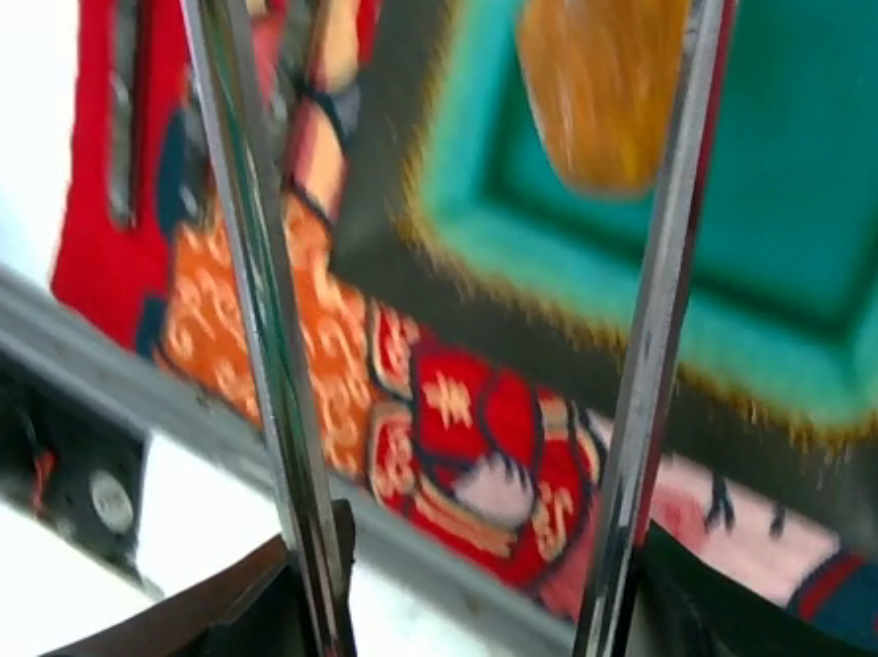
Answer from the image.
### If the chunk at column 608, row 54 were packed so it is in the same image column as the metal rail at column 68, row 358, would that mean pushing it left? Format: JSON
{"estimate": "yes"}

### Once the image is turned upside down by a half-turn rotation, is the metal rail at column 68, row 358 on the left or right of the chunk at column 608, row 54? Format: JSON
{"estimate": "right"}

### If a lamp at the camera lit two equally pale objects, which would get less light, the metal rail at column 68, row 358 or the chunk at column 608, row 54? Format: JSON
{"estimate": "the metal rail"}

### Suppose one were moved onto the camera's line of sight to the other, both keeping their distances. Which of the chunk at column 608, row 54 or the metal rail at column 68, row 358 would be blocked? Format: JSON
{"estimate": "the metal rail"}

